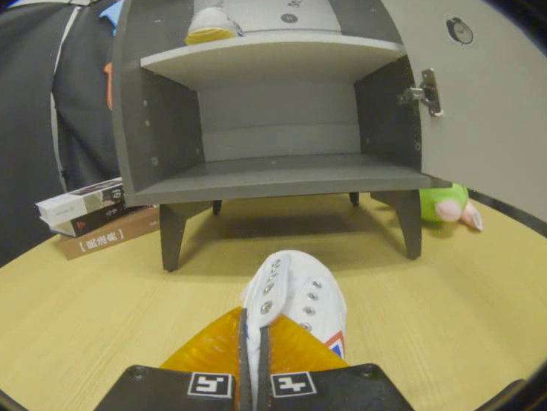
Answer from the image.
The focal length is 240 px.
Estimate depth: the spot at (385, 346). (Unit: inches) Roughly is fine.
approx. 6 inches
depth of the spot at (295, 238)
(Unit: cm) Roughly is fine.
approx. 40 centimeters
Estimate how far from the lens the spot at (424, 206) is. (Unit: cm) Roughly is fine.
approx. 38 centimeters
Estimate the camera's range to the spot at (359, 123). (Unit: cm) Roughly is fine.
approx. 44 centimeters
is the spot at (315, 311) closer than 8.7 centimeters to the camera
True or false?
false
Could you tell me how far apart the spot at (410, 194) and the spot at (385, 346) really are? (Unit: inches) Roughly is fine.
approx. 8 inches
